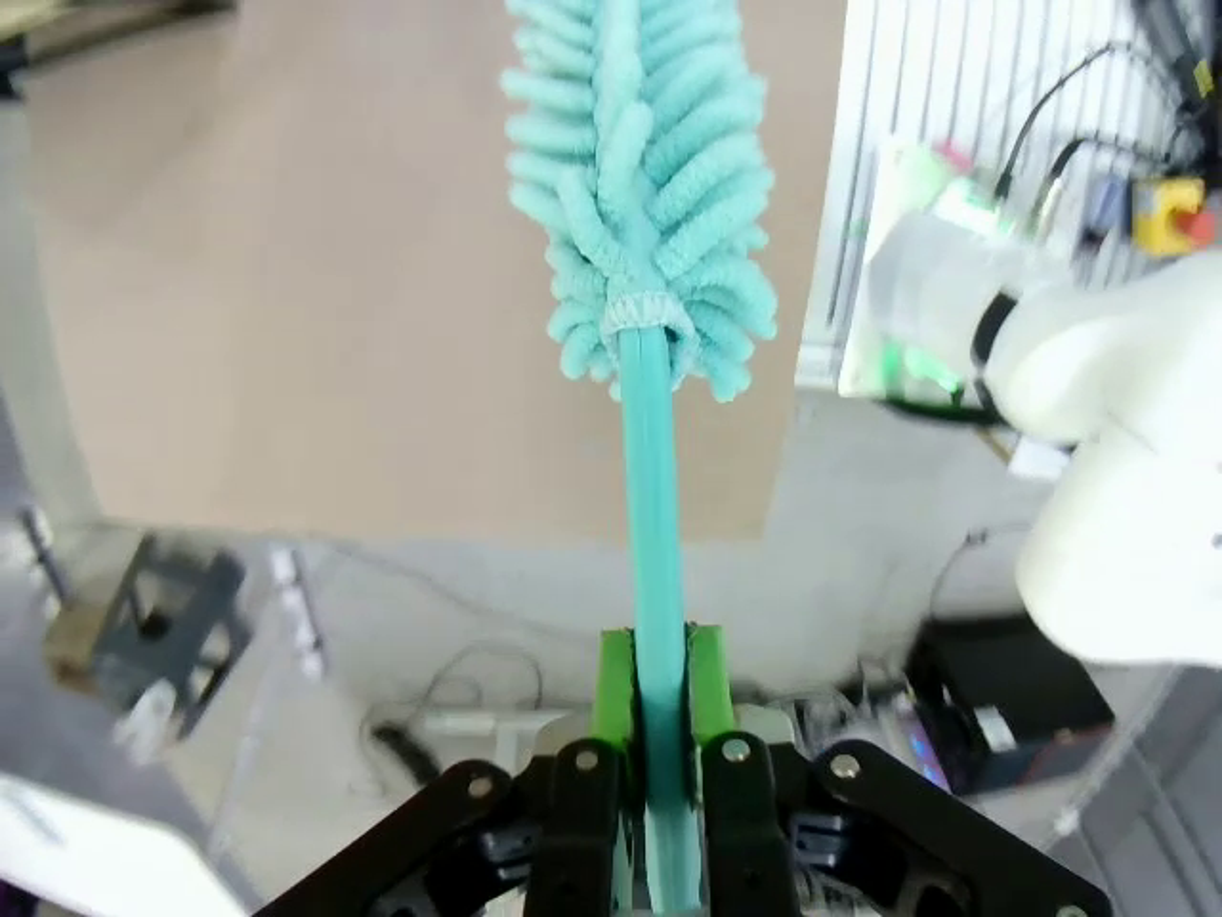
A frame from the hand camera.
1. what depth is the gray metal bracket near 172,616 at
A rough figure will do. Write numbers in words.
sixty-seven inches
